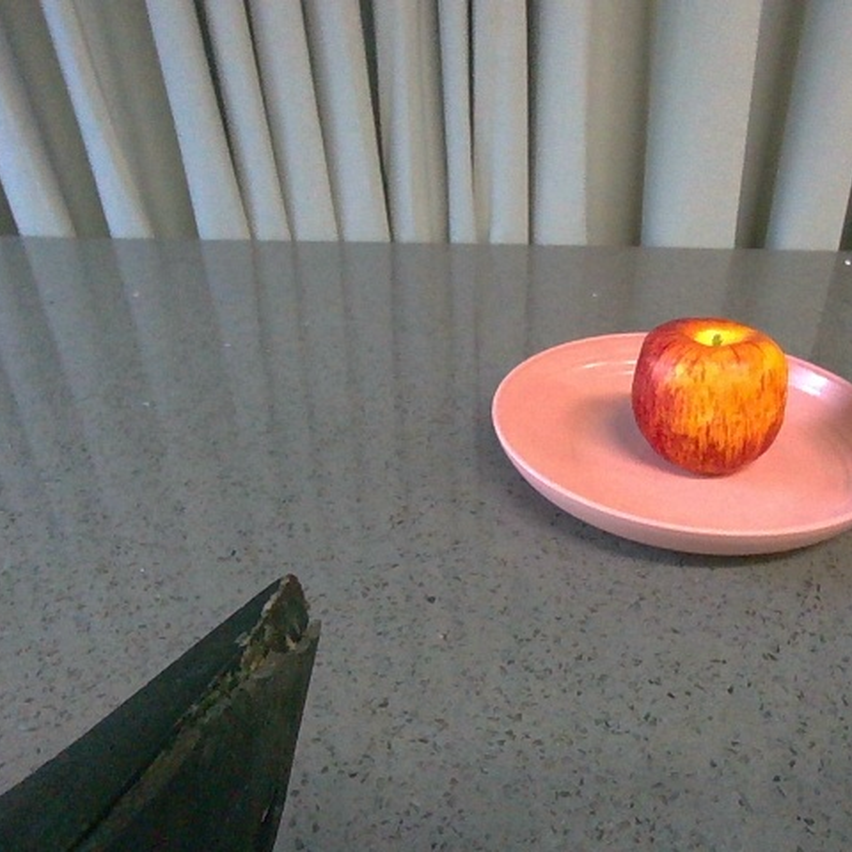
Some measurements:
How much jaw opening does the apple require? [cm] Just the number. 6.9
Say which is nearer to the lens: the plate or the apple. apple
